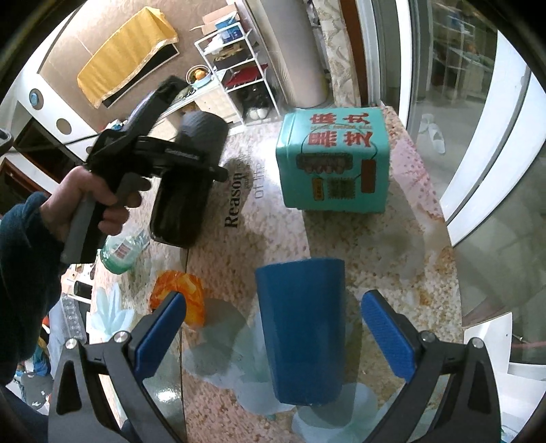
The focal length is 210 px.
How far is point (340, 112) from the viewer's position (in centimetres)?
15.0

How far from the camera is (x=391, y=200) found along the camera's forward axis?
20.7cm

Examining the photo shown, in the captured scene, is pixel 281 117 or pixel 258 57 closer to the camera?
pixel 258 57

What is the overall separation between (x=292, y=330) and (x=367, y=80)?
1.55 m

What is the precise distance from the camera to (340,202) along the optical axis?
16.4cm

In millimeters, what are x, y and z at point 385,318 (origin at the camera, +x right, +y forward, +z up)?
(52, 83, -41)

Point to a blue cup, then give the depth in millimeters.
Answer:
(304,327), 130 millimeters

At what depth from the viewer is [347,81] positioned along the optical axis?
3.389 ft

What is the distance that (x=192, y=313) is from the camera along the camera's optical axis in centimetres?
18.6

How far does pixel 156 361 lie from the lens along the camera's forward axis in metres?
0.07

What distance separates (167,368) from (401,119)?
4.095 feet

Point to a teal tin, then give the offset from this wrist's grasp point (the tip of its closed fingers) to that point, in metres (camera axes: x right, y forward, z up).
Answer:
(334, 160), offset (0.043, 0.014, 0.089)

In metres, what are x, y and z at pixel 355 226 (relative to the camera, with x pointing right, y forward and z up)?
(0.085, 0.210, 0.006)

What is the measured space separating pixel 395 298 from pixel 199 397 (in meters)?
0.25

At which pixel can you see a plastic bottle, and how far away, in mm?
(123, 252), 258 mm

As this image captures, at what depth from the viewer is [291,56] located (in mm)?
988

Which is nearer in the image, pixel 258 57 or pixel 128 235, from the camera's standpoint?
pixel 128 235

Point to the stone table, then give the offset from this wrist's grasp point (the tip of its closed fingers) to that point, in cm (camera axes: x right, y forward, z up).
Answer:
(392, 273), offset (11.4, 5.0, -0.4)

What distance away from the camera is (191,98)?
1.30m

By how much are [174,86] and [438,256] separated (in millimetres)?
345

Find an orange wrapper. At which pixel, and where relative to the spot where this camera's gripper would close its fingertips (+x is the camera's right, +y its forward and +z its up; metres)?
(193,294), offset (-0.085, 0.070, -0.028)

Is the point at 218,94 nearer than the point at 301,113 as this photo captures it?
No
